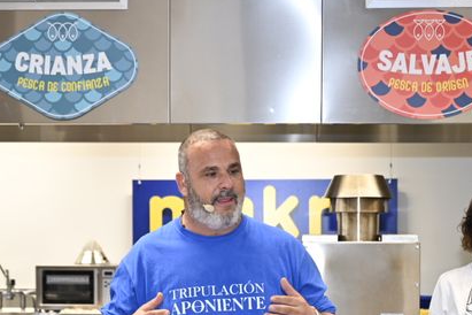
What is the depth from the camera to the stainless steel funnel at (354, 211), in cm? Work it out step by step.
Edge pixels: (359, 173), (359, 241)
Real size across the view ~ 30.9 cm
Apparent size = 241 - 173 = 68 px
Focal length ~ 1000 px
Depth = focal length * real size / apparent size = 1000 * 30.9 / 68 = 454.4 cm
